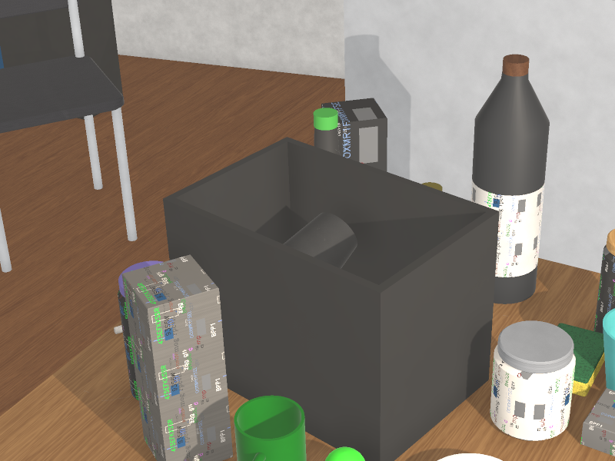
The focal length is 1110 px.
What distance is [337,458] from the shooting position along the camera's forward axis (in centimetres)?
109.4

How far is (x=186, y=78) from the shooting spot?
4.460m

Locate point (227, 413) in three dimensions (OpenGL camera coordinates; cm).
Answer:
(-8.2, -18.8, -113.0)

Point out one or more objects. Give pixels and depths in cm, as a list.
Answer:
- jar [533, 380]: 112.2 cm
- box [179, 360]: 107.2 cm

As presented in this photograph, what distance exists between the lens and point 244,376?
4.036ft

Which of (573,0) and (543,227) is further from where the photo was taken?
(543,227)

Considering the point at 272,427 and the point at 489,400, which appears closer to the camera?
the point at 272,427

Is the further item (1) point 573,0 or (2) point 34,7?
(2) point 34,7

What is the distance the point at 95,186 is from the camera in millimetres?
3632

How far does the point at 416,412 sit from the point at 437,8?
28.88 inches

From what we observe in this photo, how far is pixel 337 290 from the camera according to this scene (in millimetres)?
1064

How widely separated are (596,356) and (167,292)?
1.672ft

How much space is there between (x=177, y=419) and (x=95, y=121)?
123.65 inches

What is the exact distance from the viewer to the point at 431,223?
3.972ft

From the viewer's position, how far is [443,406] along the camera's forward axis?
1.197 metres

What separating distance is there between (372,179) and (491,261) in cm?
16.8

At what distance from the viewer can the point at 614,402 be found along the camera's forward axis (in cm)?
117.3

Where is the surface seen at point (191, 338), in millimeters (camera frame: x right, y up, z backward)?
(-112, -104, -1067)
